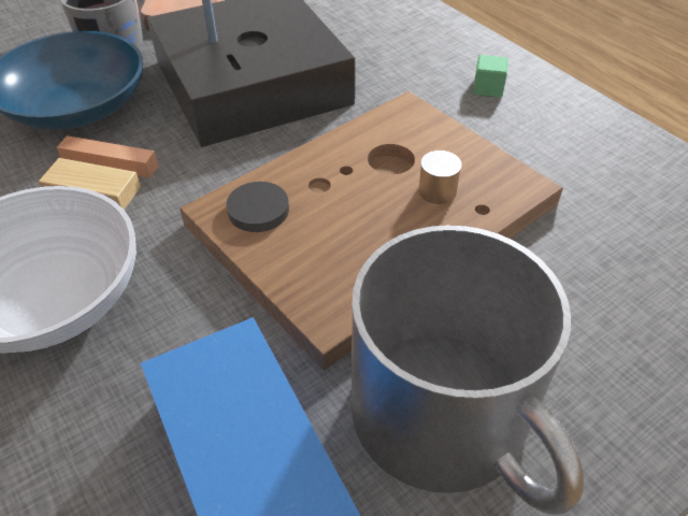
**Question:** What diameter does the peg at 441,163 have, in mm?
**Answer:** 25mm

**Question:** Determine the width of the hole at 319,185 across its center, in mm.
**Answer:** 15mm

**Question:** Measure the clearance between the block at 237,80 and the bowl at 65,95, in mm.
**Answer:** 15mm

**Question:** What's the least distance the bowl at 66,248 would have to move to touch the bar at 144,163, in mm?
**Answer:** 59mm

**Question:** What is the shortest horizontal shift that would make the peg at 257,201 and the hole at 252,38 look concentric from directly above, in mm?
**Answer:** 166mm

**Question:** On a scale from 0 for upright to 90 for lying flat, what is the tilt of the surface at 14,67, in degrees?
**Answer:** 30 deg

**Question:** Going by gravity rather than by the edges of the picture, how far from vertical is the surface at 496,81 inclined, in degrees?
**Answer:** 0 deg

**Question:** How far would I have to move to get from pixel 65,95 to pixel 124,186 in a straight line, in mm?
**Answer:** 144mm

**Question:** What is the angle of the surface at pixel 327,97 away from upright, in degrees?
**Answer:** 0 deg

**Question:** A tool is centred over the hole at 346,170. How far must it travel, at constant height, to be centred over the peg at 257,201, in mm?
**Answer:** 68mm

